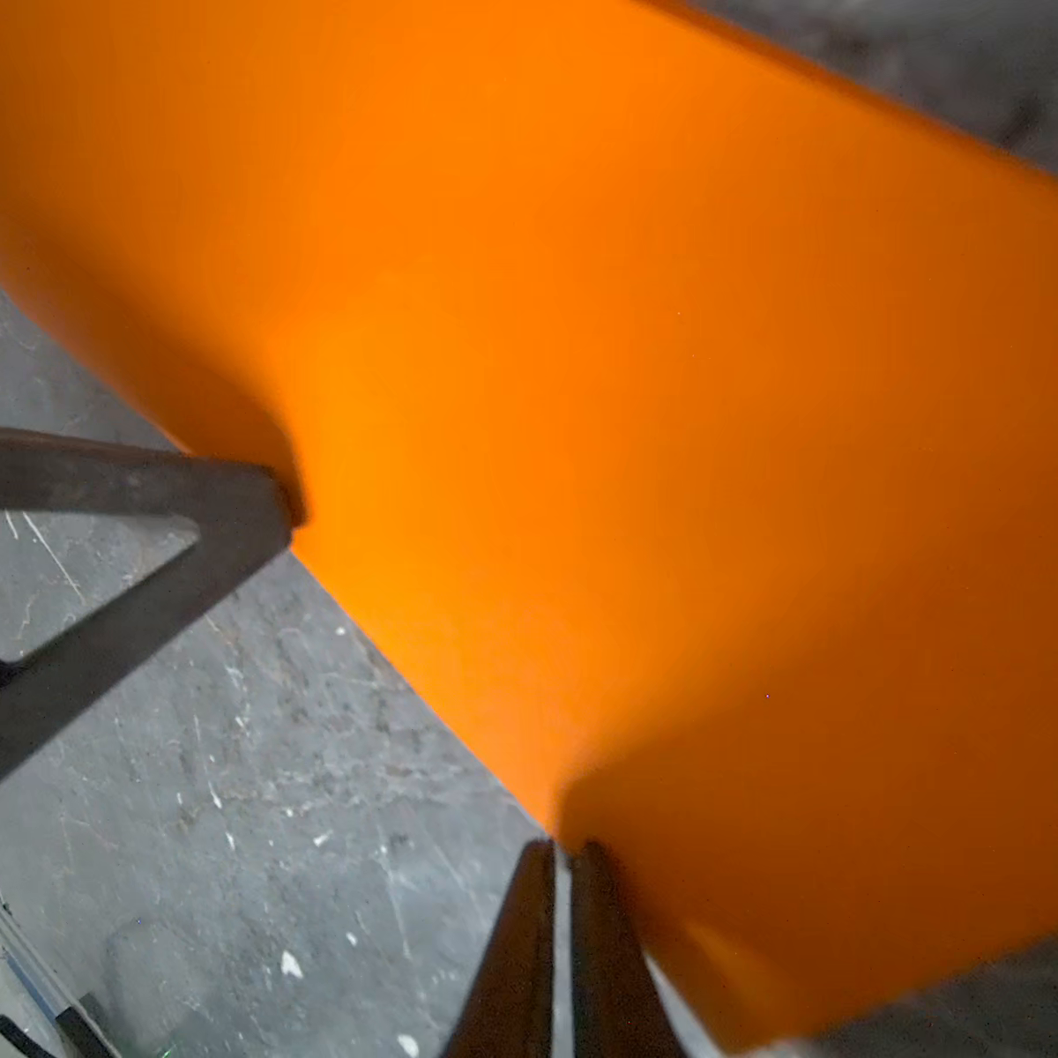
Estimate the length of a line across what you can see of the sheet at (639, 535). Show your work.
Actual size ≈ 9.7 cm
Opposite edges: (516, 798), (853, 85)
Size in the image = sqrt((853 - 516)^2 + (798 - 85)^2) = 789 px
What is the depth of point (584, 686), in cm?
8.5
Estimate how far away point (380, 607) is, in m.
0.108
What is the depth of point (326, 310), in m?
0.095
